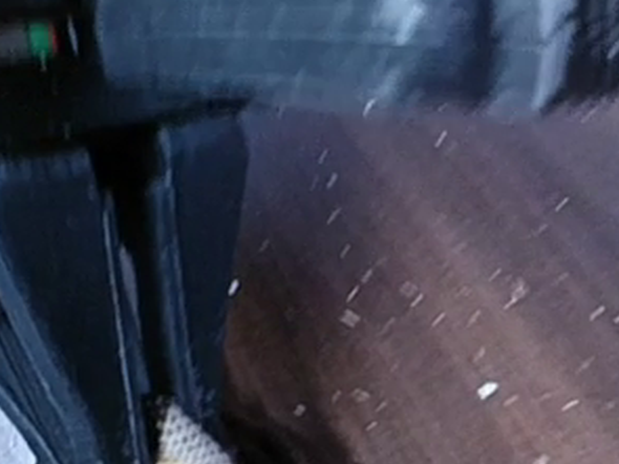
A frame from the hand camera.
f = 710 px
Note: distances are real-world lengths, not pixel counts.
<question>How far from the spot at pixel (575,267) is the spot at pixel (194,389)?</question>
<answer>~10.7 centimetres</answer>
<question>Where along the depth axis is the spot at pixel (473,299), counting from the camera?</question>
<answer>~17.8 centimetres</answer>
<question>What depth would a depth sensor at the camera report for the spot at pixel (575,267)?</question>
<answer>~17.8 centimetres</answer>
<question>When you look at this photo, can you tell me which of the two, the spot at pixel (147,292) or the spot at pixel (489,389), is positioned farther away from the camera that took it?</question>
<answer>the spot at pixel (489,389)</answer>
